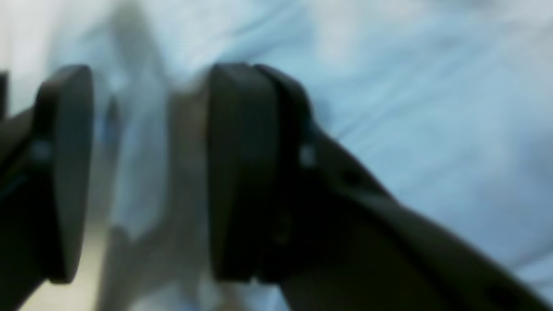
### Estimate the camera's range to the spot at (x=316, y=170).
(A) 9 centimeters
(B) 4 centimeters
A

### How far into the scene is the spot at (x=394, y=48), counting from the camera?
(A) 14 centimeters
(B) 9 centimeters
A

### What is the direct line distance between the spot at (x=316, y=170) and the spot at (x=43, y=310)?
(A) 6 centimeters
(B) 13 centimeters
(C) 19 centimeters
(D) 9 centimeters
D

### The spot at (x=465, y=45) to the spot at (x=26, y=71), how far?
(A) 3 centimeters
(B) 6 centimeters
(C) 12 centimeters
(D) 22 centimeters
C

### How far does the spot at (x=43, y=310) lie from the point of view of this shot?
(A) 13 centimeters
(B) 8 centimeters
A

